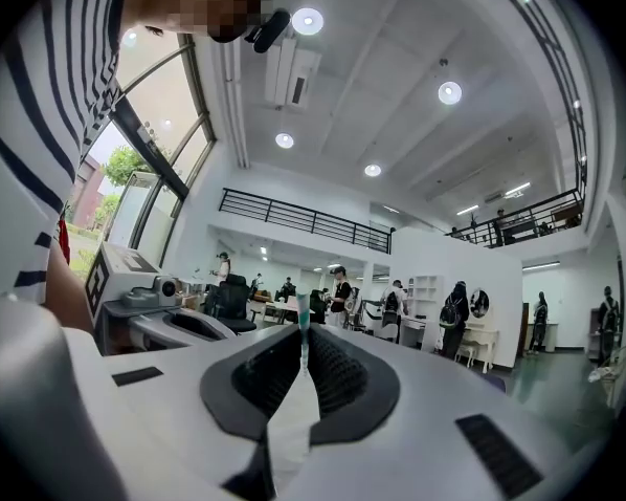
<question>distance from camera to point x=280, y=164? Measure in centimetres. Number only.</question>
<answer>487.3</answer>
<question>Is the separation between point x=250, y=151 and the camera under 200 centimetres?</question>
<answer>no</answer>
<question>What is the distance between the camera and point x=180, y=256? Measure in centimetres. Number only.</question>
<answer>284.3</answer>
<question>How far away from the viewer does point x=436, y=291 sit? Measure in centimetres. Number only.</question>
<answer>326.5</answer>
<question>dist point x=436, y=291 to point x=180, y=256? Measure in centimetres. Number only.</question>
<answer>599.1</answer>
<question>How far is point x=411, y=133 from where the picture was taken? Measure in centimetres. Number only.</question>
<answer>370.0</answer>
